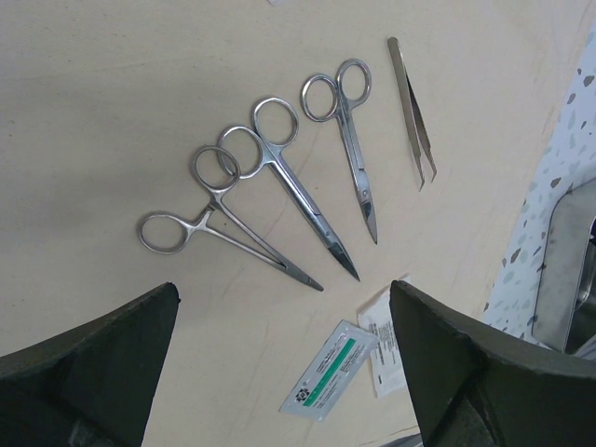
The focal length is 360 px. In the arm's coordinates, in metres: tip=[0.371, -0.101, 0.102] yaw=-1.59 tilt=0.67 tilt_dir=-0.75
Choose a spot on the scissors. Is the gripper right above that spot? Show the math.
Scissors: pixel (196, 225)
Where the gripper would land: (222, 223)
Gap right in the image ≈ -0.016 m
Gap up in the image ≈ 0.002 m
Image right, in the arm's axes = (cos(yaw), sin(yaw)) = (cos(-1.59), sin(-1.59)) = (-0.019, -1.000)
Image up, in the arm's axes = (-sin(yaw), cos(yaw)) = (1.000, -0.019)
Move = gap right × image right + gap up × image up = -0.016 × (-0.019, -1.000) + 0.002 × (1.000, -0.019) = (0.002, 0.016) m
Goal = tip + move = (0.371, -0.101) + (0.002, 0.016) = (0.373, -0.085) m
Length of the move = √(0.002² + 0.016²) = 0.016 m
Lined up (within 0.02 m)? 0.016 < 0.02, so yes
